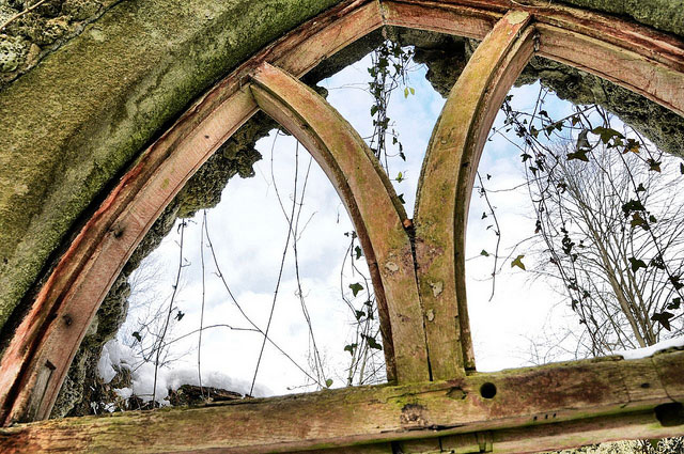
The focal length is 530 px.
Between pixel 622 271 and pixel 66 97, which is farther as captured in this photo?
pixel 622 271

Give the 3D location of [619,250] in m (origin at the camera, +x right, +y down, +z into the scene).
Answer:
(1.83, 0.16, 3.51)

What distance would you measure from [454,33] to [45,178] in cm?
117

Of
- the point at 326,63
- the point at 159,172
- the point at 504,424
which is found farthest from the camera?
the point at 326,63

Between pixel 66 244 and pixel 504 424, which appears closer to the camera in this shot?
pixel 504 424

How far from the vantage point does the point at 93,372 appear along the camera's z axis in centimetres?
179

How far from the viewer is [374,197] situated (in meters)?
1.19

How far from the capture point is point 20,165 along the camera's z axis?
1230 mm

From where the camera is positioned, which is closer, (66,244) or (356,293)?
(66,244)

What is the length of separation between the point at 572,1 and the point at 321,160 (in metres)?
0.81

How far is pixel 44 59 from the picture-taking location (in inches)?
51.3

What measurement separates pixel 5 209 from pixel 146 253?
1.86ft

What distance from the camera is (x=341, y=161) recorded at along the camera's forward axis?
1252mm

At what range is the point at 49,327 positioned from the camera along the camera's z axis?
3.90 ft

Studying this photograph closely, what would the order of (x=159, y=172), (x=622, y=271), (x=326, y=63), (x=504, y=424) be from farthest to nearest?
(x=622, y=271) → (x=326, y=63) → (x=159, y=172) → (x=504, y=424)

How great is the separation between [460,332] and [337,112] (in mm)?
639

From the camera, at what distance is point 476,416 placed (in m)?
0.92

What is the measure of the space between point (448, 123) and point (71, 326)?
1003mm

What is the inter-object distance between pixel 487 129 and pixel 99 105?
966 mm

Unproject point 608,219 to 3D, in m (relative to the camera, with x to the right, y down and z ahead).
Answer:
(1.96, -0.05, 3.91)

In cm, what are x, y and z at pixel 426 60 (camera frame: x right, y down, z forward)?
(33, -65, 208)

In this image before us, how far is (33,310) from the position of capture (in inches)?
46.6

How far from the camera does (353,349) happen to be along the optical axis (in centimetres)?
178
